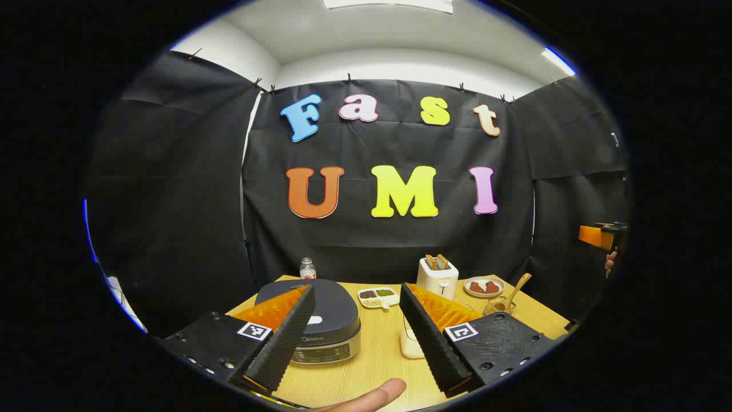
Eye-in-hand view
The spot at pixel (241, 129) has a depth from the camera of 855 millimeters.
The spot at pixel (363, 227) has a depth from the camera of 884 millimeters.
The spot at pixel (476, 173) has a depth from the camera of 826 millimeters.
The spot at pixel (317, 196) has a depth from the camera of 912 millimeters.
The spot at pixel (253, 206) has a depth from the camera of 898 millimeters.
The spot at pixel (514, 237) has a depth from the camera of 729 millimeters.
